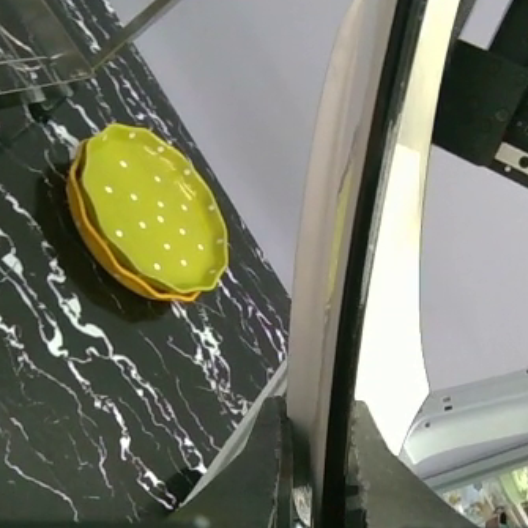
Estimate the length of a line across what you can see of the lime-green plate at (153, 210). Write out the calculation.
Actual size ≈ 19.3 cm
Opposite edges: (98, 135), (212, 288)
Apparent size = √((212 − 98)² + (288 − 135)²) = 191 px
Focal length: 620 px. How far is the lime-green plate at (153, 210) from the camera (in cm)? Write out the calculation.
Depth = focal length × actual size ÷ apparent size = 620 × 19.3 ÷ 191 = 62.6 cm
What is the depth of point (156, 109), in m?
0.815
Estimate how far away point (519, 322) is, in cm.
90.6
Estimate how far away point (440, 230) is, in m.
0.878
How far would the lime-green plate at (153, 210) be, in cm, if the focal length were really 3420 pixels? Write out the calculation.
Depth = focal length × actual size ÷ apparent size = 3420 × 19.3 ÷ 191 = 345.6 cm
